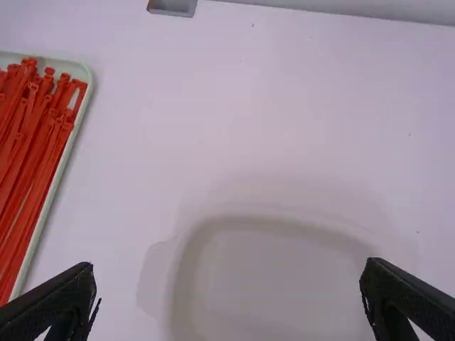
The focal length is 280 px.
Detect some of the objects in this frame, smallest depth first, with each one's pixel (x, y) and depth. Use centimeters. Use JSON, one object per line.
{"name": "red zip tie", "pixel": [69, 115], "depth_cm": 31.5}
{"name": "red zip tie", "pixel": [53, 113], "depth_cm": 31.9}
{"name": "red zip tie", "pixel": [33, 87], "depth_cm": 32.2}
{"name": "red zip tie", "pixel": [47, 85], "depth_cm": 32.6}
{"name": "red zip tie", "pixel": [62, 82], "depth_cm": 33.0}
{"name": "red zip tie", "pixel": [82, 87], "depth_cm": 33.2}
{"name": "red zip tie", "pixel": [38, 79], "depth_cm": 33.3}
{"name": "red zip tie", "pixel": [3, 74], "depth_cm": 33.6}
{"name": "red zip tie", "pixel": [12, 69], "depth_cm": 33.8}
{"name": "white plastic tray", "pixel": [76, 69], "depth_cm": 34.0}

